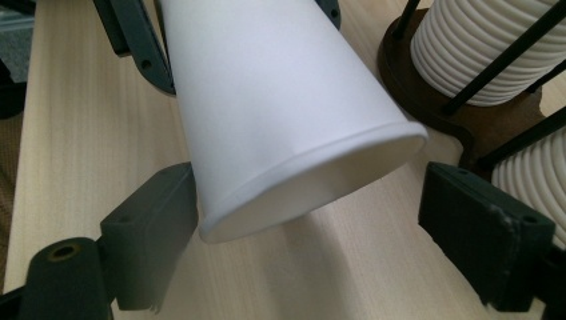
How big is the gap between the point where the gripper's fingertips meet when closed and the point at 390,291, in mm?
77

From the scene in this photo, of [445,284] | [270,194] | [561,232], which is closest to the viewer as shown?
[270,194]

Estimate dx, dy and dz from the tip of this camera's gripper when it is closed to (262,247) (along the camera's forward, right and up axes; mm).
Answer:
(33, -19, -36)

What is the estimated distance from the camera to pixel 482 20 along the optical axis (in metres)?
0.140

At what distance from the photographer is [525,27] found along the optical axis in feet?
0.429

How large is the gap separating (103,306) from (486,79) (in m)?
0.177

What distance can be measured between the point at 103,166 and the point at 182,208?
113 mm

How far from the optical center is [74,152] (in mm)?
159

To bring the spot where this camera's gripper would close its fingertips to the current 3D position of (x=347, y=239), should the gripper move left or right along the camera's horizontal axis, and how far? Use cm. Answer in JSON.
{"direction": "right", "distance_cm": 2.5}

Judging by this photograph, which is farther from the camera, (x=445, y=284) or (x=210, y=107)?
(x=445, y=284)

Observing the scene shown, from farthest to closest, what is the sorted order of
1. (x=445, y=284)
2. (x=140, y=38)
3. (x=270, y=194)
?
(x=445, y=284) → (x=140, y=38) → (x=270, y=194)

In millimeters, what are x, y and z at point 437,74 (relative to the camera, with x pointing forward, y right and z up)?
(175, 94, 53)

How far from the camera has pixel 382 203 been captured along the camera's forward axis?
16.0 centimetres

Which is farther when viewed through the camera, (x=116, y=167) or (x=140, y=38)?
(x=116, y=167)

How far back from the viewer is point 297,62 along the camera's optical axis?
7.0 cm

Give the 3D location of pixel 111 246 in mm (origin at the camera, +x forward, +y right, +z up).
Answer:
(55, -32, -16)

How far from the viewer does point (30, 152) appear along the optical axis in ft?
0.517

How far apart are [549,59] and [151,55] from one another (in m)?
0.182

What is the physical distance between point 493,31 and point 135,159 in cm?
19.5

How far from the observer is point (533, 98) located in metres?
0.186

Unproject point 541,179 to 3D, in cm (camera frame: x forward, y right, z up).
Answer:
(12.8, 11.5, -0.8)

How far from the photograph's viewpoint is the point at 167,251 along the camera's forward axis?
6.5cm

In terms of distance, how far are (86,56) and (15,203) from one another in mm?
100

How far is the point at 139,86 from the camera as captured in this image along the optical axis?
0.181m

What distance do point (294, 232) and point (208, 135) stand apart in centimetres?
9.1

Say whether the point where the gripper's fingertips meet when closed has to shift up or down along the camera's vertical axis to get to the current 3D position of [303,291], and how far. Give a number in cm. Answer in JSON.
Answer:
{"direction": "down", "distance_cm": 5.5}
